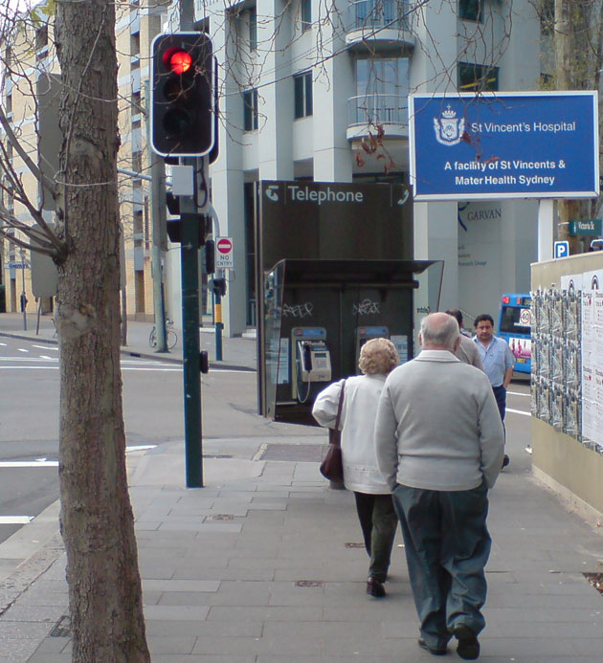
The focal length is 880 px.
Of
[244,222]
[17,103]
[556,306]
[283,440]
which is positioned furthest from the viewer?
[244,222]

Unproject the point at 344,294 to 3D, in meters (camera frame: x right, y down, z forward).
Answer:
(0.50, -0.44, 10.39)

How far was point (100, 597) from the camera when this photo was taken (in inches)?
133

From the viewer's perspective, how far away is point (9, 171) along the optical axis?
3.40m

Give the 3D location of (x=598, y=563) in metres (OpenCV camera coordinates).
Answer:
(2.12, 1.66, 6.31)

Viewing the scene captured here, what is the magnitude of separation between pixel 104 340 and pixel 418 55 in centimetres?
2488

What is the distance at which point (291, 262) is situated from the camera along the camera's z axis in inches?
355

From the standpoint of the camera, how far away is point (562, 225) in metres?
12.8

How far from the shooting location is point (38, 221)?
10.6ft

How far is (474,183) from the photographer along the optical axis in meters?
11.1

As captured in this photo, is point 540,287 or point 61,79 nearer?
point 61,79

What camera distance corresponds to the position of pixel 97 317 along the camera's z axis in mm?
3336

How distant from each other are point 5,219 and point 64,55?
705 millimetres

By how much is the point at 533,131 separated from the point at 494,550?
6122mm

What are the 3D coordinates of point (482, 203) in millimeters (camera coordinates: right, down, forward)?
(6772, -4789, 33000)

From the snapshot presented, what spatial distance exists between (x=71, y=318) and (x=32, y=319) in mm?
54208

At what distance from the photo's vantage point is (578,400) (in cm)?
781

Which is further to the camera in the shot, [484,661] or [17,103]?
[17,103]

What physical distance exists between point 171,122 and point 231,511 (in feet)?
11.5

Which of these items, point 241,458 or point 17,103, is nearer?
point 17,103

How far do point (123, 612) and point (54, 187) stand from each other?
1.68 metres

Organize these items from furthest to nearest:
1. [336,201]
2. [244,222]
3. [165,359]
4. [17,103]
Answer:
1. [244,222]
2. [165,359]
3. [336,201]
4. [17,103]

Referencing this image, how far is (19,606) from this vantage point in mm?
5383
